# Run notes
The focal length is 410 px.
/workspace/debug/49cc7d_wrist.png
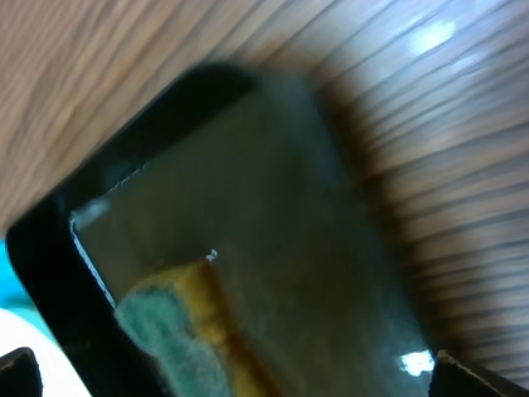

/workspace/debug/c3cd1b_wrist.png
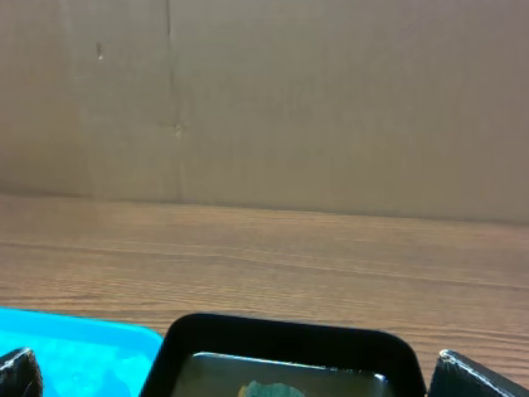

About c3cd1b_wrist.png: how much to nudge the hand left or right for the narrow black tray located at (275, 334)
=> Right by 3.3 cm.
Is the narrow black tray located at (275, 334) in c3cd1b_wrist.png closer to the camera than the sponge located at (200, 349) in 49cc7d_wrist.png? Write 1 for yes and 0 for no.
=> 0
